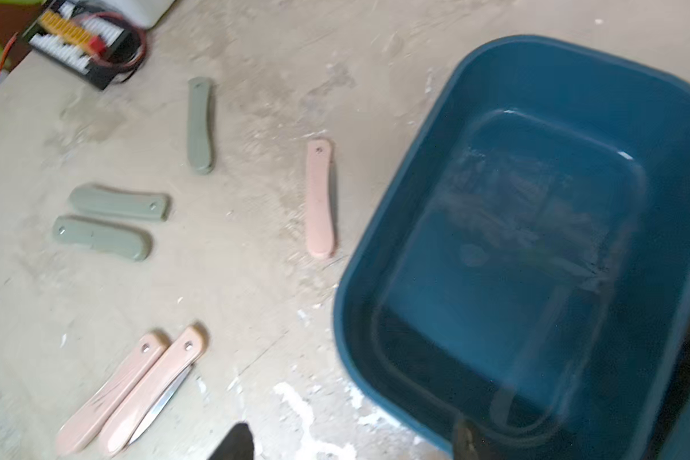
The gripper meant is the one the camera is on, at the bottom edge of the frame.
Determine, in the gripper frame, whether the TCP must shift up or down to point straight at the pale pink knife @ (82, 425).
down

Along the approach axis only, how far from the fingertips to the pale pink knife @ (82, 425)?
130 mm

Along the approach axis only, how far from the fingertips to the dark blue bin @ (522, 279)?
165 mm

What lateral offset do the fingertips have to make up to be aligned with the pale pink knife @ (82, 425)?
199 mm to the left

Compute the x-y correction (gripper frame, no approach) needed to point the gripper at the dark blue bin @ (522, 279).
119 mm to the right, 65 mm down

